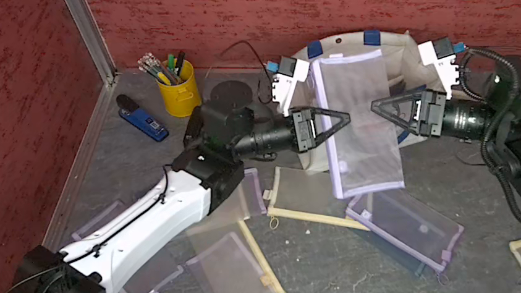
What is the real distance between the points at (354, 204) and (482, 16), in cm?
57.7
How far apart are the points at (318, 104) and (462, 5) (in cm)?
59.3
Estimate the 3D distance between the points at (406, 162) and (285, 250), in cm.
34.2
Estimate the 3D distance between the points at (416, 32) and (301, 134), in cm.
64.2
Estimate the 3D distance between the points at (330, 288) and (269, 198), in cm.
22.6
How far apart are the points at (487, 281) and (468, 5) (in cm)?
63.4
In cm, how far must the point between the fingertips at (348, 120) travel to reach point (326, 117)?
3.6
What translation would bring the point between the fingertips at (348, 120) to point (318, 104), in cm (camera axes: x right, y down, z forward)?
-4.7, -2.4, -1.0
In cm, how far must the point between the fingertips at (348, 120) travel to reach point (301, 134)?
10.2
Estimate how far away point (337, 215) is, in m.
0.946
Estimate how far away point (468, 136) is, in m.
0.633
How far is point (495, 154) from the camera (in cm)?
58.2
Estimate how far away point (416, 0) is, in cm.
108.2
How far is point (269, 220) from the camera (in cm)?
95.0
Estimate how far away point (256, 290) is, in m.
0.855
